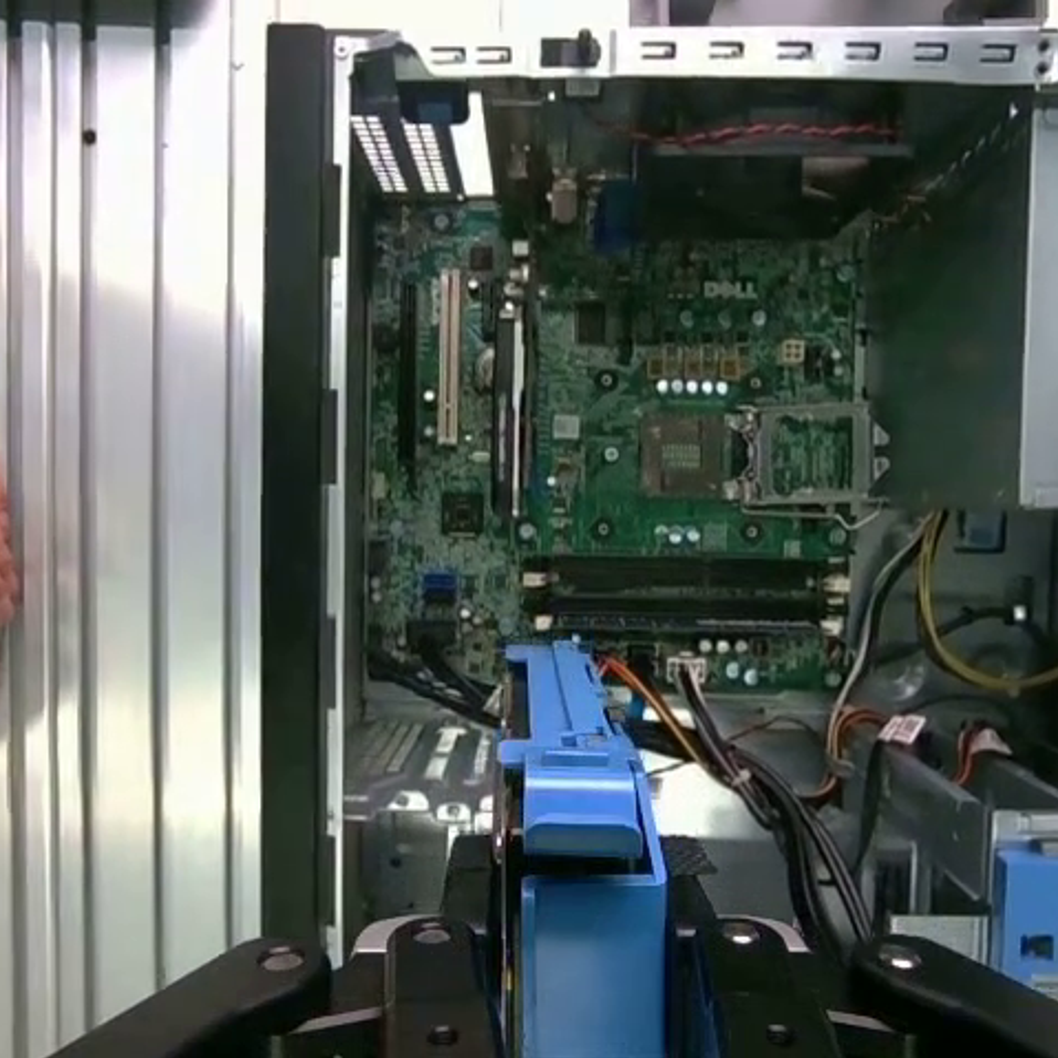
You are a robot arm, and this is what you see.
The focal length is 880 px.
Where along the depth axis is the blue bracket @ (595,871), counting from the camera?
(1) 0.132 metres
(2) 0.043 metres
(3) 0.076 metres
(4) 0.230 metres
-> 1
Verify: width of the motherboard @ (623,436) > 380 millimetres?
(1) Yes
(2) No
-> 2
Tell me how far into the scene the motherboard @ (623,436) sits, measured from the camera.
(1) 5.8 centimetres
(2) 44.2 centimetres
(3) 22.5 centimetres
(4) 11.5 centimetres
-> 2
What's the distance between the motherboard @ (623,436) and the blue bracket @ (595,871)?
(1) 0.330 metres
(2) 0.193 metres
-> 1
